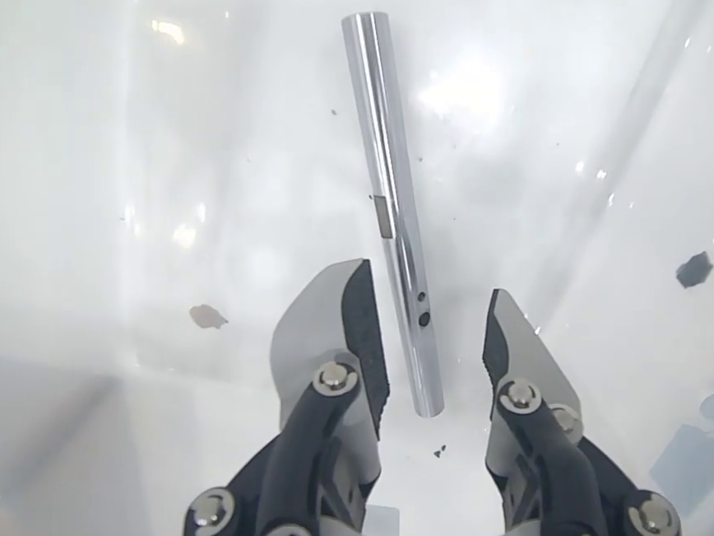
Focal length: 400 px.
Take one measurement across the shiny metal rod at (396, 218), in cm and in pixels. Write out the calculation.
Real size ~ 15.4 cm
Edges: (363, 12), (429, 417)
Size in the image = sqrt((429 - 363)**2 + (417 - 12)**2) = 410 px
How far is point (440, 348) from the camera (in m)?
0.18
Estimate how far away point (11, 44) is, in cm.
11.4
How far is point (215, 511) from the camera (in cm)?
7.1
